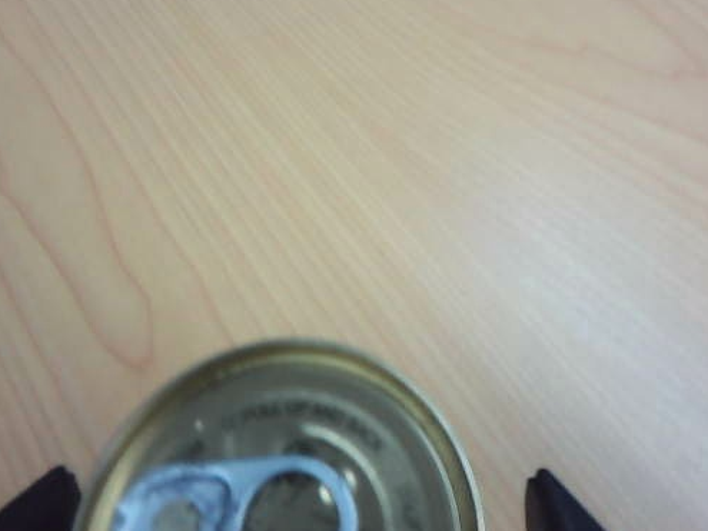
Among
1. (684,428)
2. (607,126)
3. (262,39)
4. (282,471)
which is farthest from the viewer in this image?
(262,39)

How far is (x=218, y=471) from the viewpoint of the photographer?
12.0 cm

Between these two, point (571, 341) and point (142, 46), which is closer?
point (571, 341)

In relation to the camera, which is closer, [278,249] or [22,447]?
[22,447]

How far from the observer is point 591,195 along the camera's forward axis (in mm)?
206

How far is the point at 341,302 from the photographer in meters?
0.192

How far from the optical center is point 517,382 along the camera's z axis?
0.577 feet

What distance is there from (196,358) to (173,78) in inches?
4.65

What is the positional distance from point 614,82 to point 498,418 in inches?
5.24

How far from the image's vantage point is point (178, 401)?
0.410ft

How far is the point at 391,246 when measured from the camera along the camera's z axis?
7.92 inches

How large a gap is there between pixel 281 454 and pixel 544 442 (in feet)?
0.252

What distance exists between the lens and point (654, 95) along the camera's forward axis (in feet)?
0.740

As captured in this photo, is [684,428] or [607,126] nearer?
[684,428]

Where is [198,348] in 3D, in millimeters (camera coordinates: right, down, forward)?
(-45, 24, 188)

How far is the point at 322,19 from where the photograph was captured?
0.260 metres

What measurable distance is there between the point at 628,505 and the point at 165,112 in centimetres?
19.4

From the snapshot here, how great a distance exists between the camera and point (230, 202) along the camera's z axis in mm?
215

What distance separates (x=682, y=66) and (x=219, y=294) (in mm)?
182

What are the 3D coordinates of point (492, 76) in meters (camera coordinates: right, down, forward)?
(0.051, -0.070, 0.236)

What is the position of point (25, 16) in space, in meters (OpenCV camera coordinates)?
(-0.139, -0.105, 0.274)

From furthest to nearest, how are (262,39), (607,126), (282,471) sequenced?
(262,39) → (607,126) → (282,471)

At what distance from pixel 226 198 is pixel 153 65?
0.076 meters
